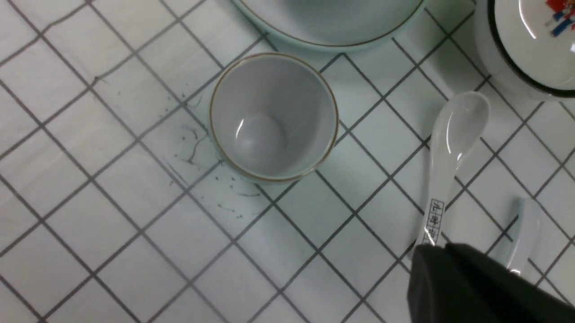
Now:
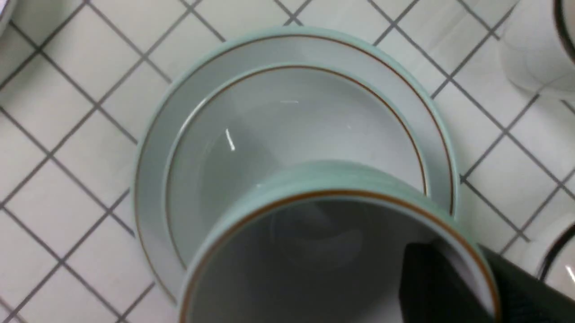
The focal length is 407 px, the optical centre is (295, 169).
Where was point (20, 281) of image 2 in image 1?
out of view
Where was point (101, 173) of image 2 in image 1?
out of view
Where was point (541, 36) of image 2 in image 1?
out of view
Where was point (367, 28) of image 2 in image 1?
out of view
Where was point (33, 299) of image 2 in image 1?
out of view
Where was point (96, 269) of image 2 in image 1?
out of view
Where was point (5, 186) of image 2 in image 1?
out of view
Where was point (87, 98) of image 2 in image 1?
out of view
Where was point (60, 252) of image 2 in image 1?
out of view
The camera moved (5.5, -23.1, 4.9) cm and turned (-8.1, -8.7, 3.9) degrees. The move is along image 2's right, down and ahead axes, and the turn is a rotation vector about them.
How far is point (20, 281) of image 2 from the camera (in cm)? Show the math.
Same point in image 1: out of view, so can't triangulate
Estimated depth ≈ 23.8 cm
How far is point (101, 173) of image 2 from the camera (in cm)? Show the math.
Same point in image 1: out of view, so can't triangulate
Estimated depth ≈ 24.1 cm
